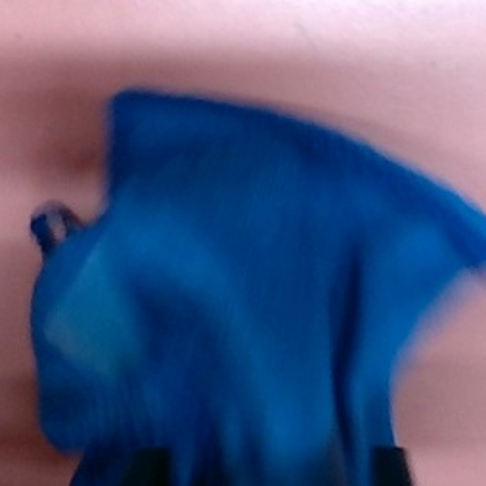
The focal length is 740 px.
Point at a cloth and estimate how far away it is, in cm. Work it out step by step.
Position in the image: (226, 320)
Opposite edges: (33, 326), (368, 460)
Span in pixels = sqrt((368 - 33)**2 + (460 - 326)**2) = 361 px
Real span ~ 7.7 cm
Distance from the camera = focal length * real span / span in pixels = 740 * 7.7 / 361 = 15.8 cm
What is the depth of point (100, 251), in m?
0.153
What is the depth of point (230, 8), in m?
0.177
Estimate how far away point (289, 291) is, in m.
0.151
